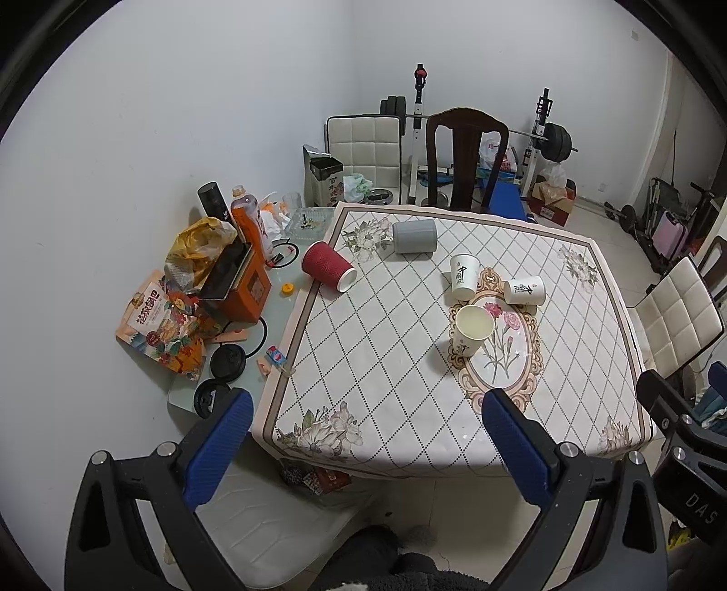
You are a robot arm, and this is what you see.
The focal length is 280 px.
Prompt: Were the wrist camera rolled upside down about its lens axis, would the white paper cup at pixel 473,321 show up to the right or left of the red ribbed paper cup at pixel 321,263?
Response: Left

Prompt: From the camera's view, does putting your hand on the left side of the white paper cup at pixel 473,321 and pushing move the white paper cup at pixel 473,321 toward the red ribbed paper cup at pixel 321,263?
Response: No

